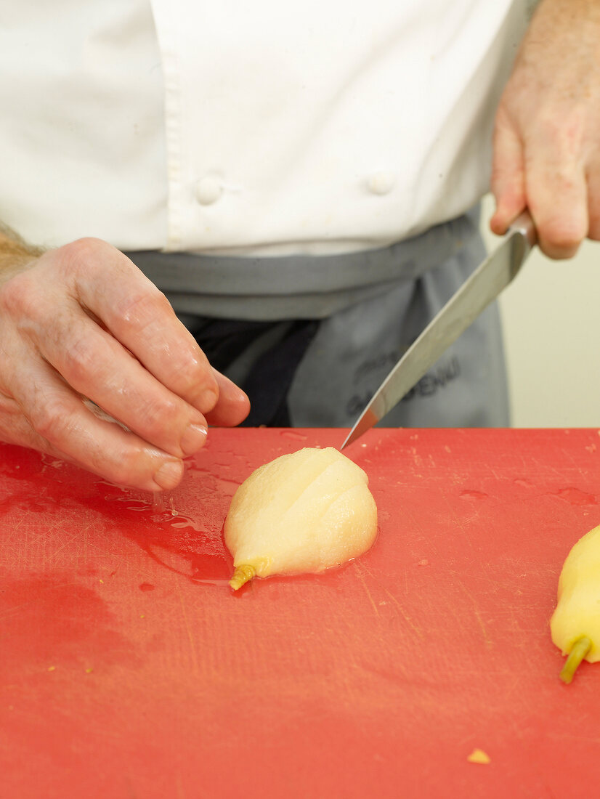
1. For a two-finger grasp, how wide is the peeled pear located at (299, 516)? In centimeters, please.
Roughly 7.2 centimetres.
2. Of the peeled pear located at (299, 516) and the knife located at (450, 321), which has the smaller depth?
The peeled pear is closer to the camera.
